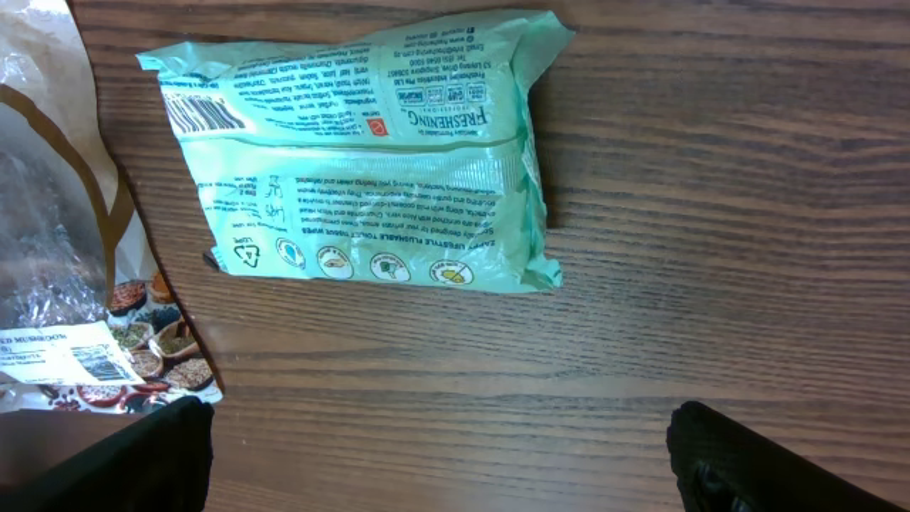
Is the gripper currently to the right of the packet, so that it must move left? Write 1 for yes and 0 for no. 1
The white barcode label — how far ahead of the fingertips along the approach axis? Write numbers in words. Eighty-one millimetres.
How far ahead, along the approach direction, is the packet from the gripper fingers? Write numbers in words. Fifty-two millimetres.
